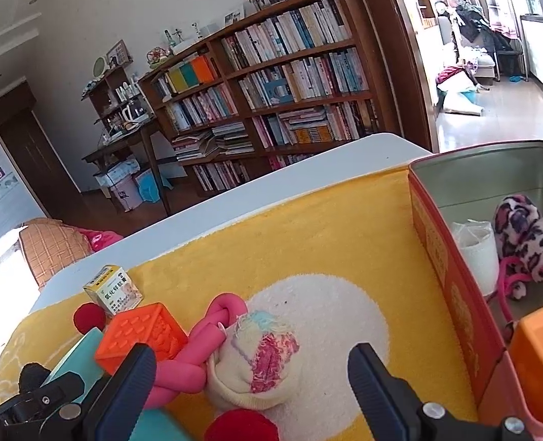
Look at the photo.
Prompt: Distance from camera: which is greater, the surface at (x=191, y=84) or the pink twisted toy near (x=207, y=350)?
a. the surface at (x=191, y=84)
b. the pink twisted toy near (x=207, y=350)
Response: a. the surface at (x=191, y=84)

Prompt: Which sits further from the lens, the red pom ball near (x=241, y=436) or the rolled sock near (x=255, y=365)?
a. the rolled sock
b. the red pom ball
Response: a. the rolled sock

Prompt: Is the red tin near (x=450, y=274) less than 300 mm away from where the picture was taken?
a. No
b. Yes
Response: b. Yes

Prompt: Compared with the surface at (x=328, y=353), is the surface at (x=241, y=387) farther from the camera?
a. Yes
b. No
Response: b. No

